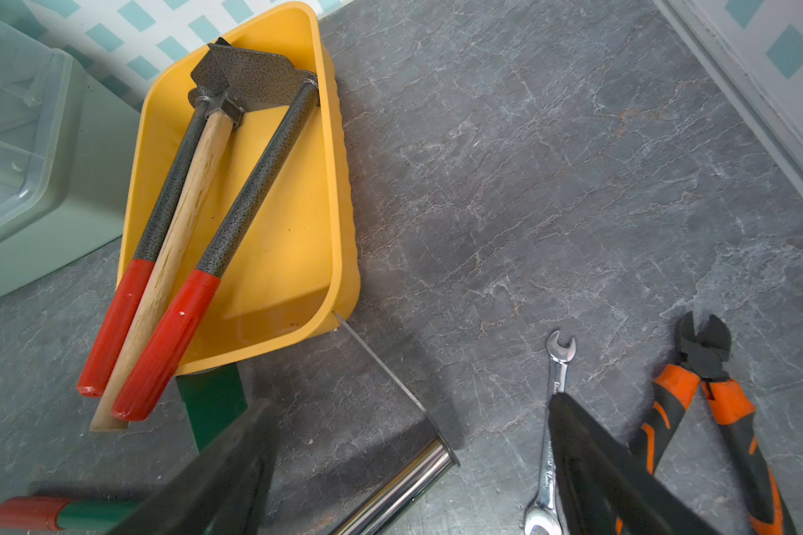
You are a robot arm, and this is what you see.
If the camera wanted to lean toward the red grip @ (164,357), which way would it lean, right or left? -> Left.
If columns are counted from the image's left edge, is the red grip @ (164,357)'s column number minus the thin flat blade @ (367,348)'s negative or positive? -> Negative.
